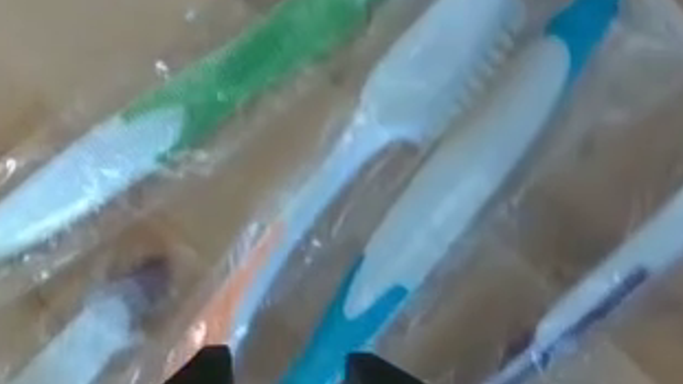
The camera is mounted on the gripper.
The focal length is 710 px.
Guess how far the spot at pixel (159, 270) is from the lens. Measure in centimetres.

14.7 cm.

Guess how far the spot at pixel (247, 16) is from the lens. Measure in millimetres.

134 mm.

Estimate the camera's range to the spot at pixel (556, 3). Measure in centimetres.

12.9 cm.

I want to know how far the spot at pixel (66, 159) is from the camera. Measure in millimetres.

141 mm.

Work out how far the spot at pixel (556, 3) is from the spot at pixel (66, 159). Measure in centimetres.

9.5 cm.

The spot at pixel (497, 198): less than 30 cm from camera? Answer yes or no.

Yes.

